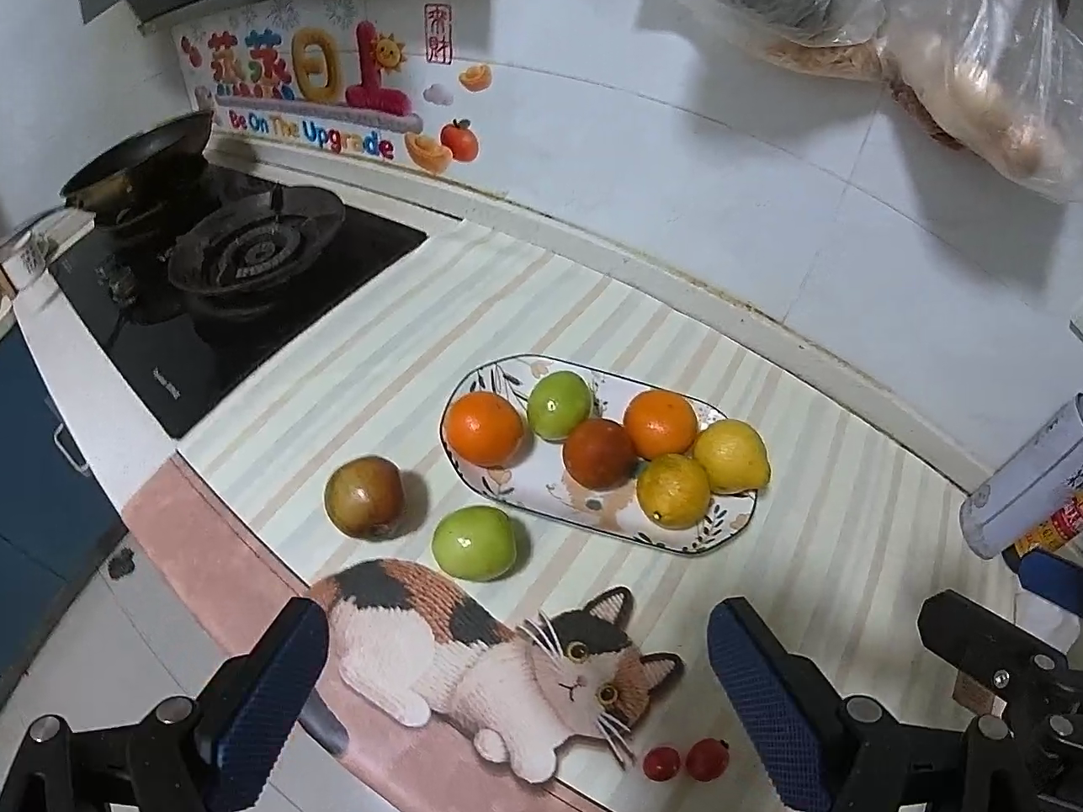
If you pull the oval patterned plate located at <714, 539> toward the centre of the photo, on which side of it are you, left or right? left
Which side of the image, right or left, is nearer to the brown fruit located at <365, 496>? left
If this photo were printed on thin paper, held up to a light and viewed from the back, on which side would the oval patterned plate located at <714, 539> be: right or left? left
